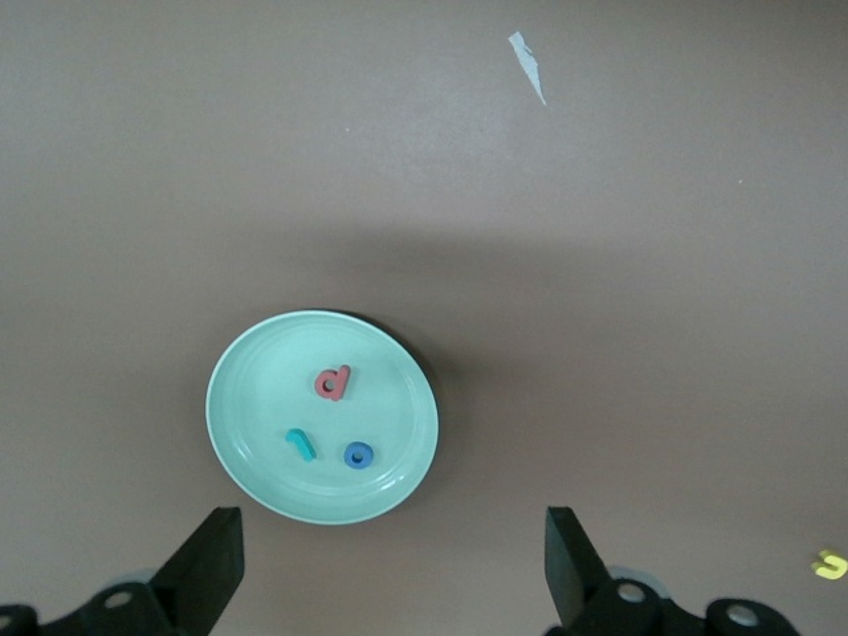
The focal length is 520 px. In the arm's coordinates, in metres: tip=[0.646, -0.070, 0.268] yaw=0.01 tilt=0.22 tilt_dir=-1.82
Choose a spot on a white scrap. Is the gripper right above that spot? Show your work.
White scrap: pixel (528, 62)
Going straight down, the gripper lands at: (433, 299)
Gap right in the picture ≈ 0.072 m
Gap up in the picture ≈ 0.178 m
Picture right, in the arm's axes = (cos(yaw), sin(yaw)) = (cos(0.01), sin(0.01)) = (1.000, 0.010)
Picture up, in the arm's axes = (-sin(yaw), cos(yaw)) = (-0.010, 1.000)
Move = gap right · picture right + gap up · picture up = 0.072 · (1.000, 0.010) + 0.178 · (-0.010, 1.000) = (0.070, 0.179) m
Goal = tip + move = (0.646, -0.070) + (0.070, 0.179) = (0.716, 0.109) m
Distance to move = √(0.070² + 0.179²) = 0.192 m
Lined up (within 0.02 m)? 0.192 ≥ 0.02, so no
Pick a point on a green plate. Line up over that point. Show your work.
Green plate: pixel (263, 396)
Going straight down, the gripper lands at: (433, 299)
Gap right in the picture ≈ -0.152 m
Gap up in the picture ≈ -0.085 m
Picture right, in the arm's axes = (cos(yaw), sin(yaw)) = (cos(0.01), sin(0.01)) = (1.000, 0.010)
Picture up, in the arm's axes = (-sin(yaw), cos(yaw)) = (-0.010, 1.000)
Move = gap right · picture right + gap up · picture up = -0.152 · (1.000, 0.010) + (-0.085) · (-0.010, 1.000) = (-0.151, -0.087) m
Goal = tip + move = (0.646, -0.070) + (-0.151, -0.087) = (0.495, -0.157) m
Distance to move = √((-0.151)² + (-0.087)²) = 0.174 m
Already lined up (within 0.02 m)? 0.174 ≥ 0.02, so no
